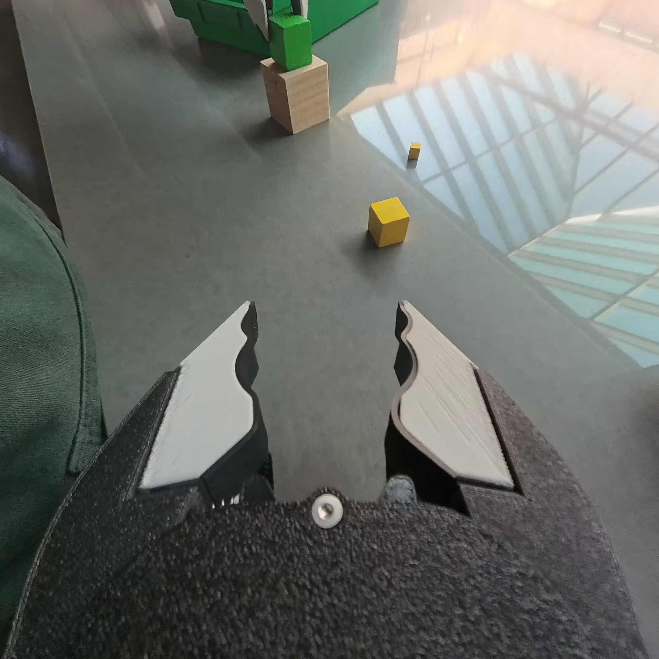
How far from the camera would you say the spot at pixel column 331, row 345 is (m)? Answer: About 0.196 metres.
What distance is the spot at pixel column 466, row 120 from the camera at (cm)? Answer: About 31.4 centimetres.
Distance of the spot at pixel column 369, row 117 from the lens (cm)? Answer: About 32.6 centimetres.
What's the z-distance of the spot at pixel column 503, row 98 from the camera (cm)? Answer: About 33.2 centimetres.
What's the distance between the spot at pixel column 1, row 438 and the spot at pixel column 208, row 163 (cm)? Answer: About 28.4 centimetres.
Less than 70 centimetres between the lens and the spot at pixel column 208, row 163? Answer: Yes.
